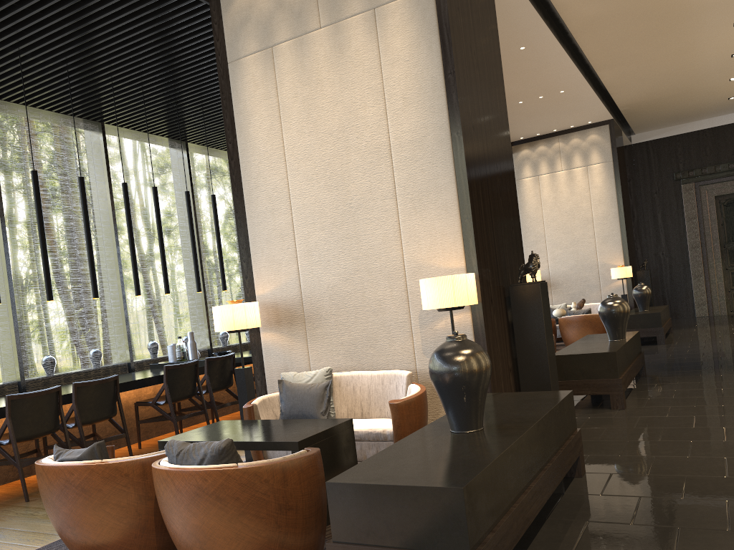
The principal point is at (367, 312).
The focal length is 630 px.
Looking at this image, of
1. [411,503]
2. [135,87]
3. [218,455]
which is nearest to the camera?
[411,503]

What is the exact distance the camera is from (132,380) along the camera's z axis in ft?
21.1

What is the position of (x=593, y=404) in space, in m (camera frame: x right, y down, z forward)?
(2.14, 0.86, 5.97)

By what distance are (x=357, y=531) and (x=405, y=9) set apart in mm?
3761

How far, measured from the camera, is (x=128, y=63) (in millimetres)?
6503

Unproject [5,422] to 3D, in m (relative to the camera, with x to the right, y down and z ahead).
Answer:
(-2.78, 0.85, 4.87)

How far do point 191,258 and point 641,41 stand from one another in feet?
23.4

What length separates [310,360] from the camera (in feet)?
17.2

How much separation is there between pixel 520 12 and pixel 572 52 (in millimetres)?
2156

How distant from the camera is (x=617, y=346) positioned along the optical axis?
6.00m

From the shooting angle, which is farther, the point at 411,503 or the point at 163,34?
the point at 163,34

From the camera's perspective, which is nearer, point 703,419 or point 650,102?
point 703,419

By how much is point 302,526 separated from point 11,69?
19.7 feet

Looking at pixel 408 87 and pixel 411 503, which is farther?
pixel 408 87

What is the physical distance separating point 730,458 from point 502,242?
218 cm

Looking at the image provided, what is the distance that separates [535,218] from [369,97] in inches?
353

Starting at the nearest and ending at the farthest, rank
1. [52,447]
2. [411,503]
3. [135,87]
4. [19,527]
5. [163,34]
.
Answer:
[411,503] → [19,527] → [52,447] → [163,34] → [135,87]

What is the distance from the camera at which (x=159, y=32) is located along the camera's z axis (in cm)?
599

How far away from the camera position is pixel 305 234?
5171 millimetres

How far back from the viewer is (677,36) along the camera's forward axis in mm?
8856

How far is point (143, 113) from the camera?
8155 millimetres

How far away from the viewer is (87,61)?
6.34 metres

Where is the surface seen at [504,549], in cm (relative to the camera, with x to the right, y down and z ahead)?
(53, 92, 247)
